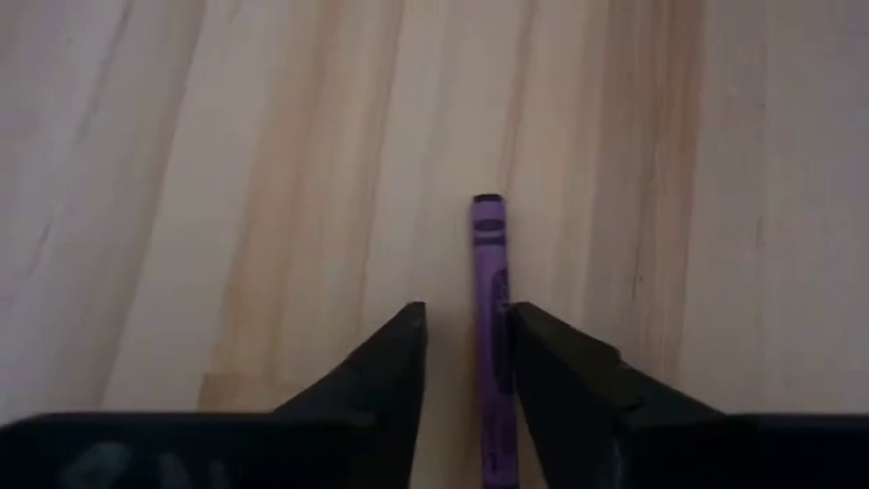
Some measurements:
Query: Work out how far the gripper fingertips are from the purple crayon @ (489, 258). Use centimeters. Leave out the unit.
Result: 1.9
